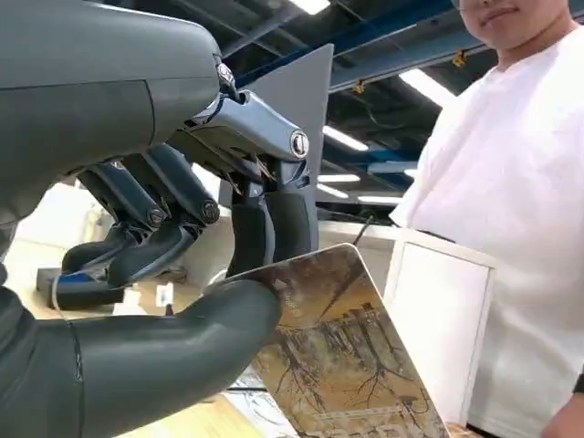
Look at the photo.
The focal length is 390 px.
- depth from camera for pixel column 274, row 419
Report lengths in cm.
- The camera is 42.7 cm from pixel column 274, row 419.
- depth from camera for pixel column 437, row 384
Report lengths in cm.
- The camera is 50.1 cm from pixel column 437, row 384.
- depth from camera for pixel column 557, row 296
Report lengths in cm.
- The camera is 54.9 cm from pixel column 557, row 296.
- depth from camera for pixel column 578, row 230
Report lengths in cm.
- The camera is 52.6 cm from pixel column 578, row 230.
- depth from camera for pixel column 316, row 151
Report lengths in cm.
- The camera is 56.9 cm from pixel column 316, row 151.
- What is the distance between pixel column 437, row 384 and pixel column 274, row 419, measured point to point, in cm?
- Approximately 21.8 cm.
